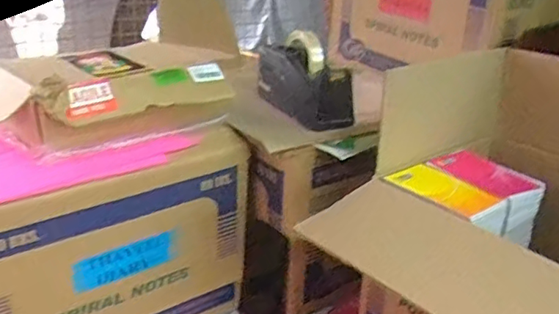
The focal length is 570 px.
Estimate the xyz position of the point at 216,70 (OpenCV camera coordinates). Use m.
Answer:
(-0.088, -0.120, 0.799)

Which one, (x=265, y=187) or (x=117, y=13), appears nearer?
(x=265, y=187)

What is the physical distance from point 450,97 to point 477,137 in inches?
3.12

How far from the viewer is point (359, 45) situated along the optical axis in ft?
3.858

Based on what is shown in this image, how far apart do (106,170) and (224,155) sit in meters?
0.171

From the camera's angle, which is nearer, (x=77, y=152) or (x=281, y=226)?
(x=77, y=152)

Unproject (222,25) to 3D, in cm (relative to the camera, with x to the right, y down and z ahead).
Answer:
(-19.7, -45.7, 198.6)

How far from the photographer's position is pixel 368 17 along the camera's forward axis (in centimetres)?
112.6

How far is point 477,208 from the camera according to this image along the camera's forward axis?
730mm

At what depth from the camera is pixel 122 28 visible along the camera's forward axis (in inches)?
75.99

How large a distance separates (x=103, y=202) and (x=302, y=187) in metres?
0.275

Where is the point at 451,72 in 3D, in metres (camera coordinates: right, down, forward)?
(0.276, -0.135, 0.918)

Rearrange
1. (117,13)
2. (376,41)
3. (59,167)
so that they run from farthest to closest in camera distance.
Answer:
(117,13) > (376,41) > (59,167)

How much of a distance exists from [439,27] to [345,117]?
283mm

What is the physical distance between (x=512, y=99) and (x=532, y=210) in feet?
0.611

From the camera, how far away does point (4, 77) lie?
0.728m

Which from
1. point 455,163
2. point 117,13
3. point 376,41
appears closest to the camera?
point 455,163

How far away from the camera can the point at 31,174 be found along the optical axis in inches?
26.65

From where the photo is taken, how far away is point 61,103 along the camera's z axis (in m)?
0.670

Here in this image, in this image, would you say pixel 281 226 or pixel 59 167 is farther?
pixel 281 226

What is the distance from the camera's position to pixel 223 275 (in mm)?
886

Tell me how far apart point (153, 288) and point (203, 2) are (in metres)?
1.362

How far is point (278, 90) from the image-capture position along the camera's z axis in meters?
0.927
